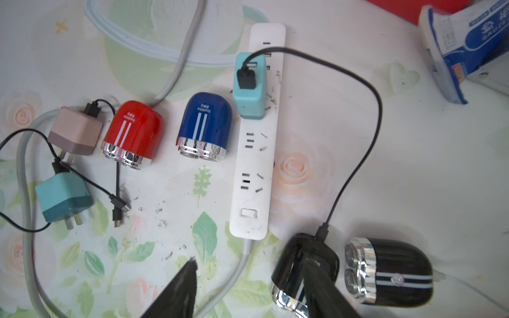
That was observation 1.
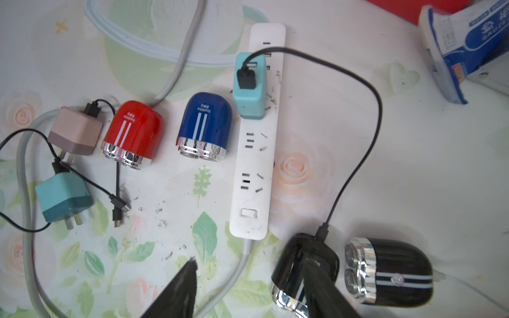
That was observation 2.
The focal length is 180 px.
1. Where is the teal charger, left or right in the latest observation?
left
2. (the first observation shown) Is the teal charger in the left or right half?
left
